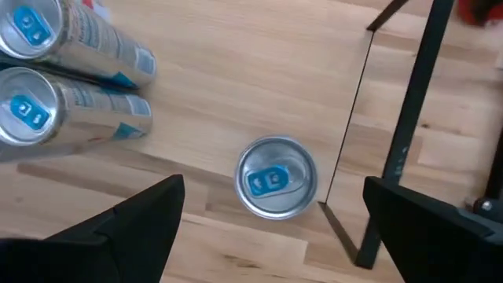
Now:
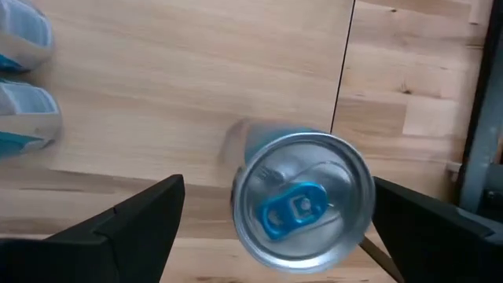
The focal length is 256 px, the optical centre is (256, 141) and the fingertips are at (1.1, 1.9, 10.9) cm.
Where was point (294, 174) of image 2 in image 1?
[273, 157]
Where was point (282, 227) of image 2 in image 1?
[261, 189]
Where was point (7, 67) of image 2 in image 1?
[130, 86]
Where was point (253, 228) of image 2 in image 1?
[246, 189]
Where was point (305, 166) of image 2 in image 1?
[280, 154]
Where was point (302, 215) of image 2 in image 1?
[273, 184]
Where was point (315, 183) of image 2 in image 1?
[283, 167]
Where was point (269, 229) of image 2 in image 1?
[254, 190]
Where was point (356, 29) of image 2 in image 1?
[377, 70]
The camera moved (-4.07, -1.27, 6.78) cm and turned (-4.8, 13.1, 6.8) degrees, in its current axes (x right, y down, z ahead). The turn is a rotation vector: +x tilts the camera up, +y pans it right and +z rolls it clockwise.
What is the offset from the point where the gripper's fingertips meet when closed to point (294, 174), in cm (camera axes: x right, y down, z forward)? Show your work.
In image 1: (273, 157)
Lens distortion: small
Without the rotation = (273, 157) rotated by (4.8, -13.1, -6.8) degrees = (215, 137)
Disparity in x = 215 - 294 = -79 px
Pixels from centre = 215 - 256 = -41 px
Depth = (focal length * move right - pixels from centre * move ahead) / disparity = (256 * (-4.07) - (-41) * 6.78) / (-79) = (-1041.92 - (-277.98)) / (-79) = -763.94 / (-79) = 9.7 cm
Right of the camera = (x - centre x) * depth / focal length = (294 - 256) * 9.7 / 256 = 1.4 cm
Down from the camera = (y - centre y) * depth / focal length = (174 - 141) * 9.7 / 256 = 1.3 cm
Offset = (right, down, depth) - fingertips = (1.4, 1.3, 9.7) - (1.1, 1.9, 10.9) = (0.3, -0.6, -1.2) cm
Between the fingers? maybe
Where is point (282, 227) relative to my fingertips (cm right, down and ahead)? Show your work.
In image 1: (261, 189)
Lens distortion: small
Without the rotation = (261, 189) rotated by (4.8, -13.1, -6.8) degrees = (207, 170)
Disparity in x = 207 - 282 = -75 px
Pixels from centre = 207 - 256 = -49 px
Depth = (focal length * move right - pixels from centre * move ahead) / disparity = (256 * (-4.07) - (-49) * 6.78) / (-75) = (-1041.92 - (-332.22)) / (-75) = -709.7 / (-75) = 9.5 cm
Right of the camera = (x - centre x) * depth / focal length = (282 - 256) * 9.5 / 256 = 1.0 cm
Down from the camera = (y - centre y) * depth / focal length = (227 - 141) * 9.5 / 256 = 3.2 cm
Offset = (right, down, depth) - fingertips = (1.0, 3.2, 9.5) - (1.1, 1.9, 10.9) = (-0.1, 1.3, -1.4) cm
Between the fingers? yes
